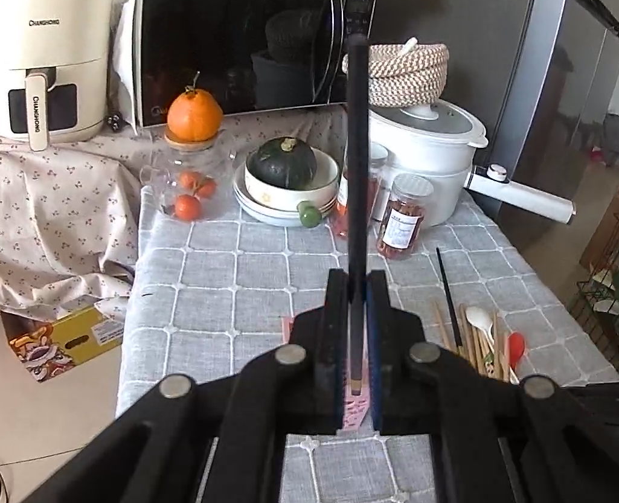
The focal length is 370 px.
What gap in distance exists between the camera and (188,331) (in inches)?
16.14

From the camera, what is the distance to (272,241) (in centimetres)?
55.0

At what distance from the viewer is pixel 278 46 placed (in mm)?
571

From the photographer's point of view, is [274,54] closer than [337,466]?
No

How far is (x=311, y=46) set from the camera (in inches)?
23.78

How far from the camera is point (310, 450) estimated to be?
32.1cm

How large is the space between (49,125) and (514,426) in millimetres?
660

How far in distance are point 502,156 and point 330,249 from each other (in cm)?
42.6

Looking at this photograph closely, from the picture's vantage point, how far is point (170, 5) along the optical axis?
0.427 meters

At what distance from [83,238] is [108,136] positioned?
18.6 cm

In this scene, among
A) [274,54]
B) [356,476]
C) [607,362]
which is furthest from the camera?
[274,54]

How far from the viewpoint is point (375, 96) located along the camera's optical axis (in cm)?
51.9

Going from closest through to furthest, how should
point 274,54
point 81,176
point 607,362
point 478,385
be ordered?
point 478,385
point 607,362
point 81,176
point 274,54

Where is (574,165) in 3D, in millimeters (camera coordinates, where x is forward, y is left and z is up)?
(1009, -903, 264)

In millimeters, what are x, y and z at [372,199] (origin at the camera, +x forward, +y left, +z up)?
(542, -93, 77)

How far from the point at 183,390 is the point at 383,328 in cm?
5.0

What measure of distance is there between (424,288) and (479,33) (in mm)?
537

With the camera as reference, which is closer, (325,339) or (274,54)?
(325,339)

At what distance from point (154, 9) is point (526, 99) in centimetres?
67.3

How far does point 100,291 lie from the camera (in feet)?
2.039

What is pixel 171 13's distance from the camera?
43.5cm

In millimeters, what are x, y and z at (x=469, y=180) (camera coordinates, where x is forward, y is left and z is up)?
(578, -270, 115)

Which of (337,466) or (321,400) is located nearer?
(321,400)
